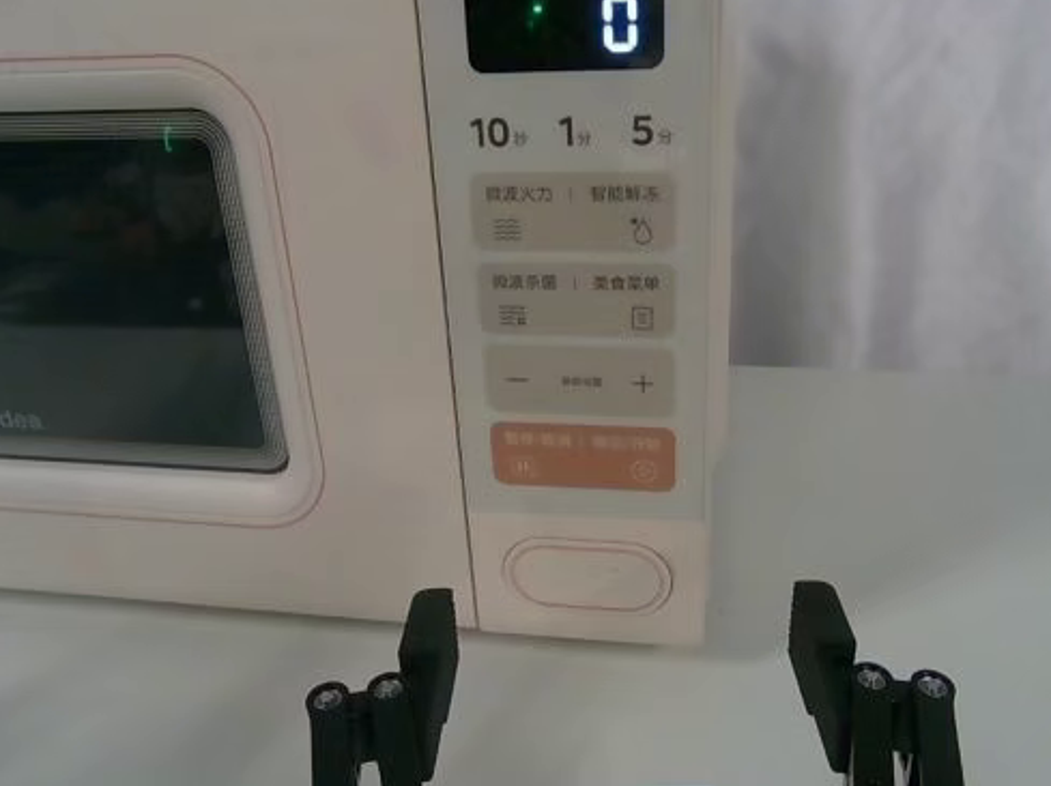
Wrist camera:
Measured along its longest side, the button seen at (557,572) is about 57 millimeters.
